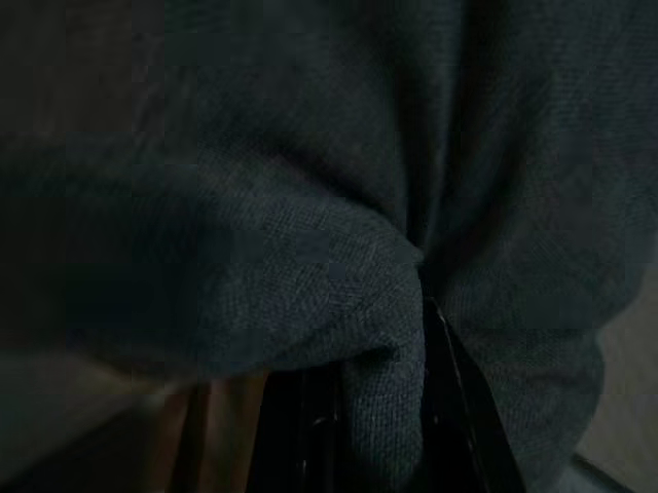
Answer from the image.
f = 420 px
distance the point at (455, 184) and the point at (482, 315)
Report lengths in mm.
34 millimeters
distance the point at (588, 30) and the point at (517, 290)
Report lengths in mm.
53 millimeters
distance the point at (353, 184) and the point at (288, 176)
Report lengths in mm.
11 millimeters
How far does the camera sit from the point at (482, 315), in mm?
97 millimeters
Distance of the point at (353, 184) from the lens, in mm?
70 millimeters
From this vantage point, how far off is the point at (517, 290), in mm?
95 millimeters
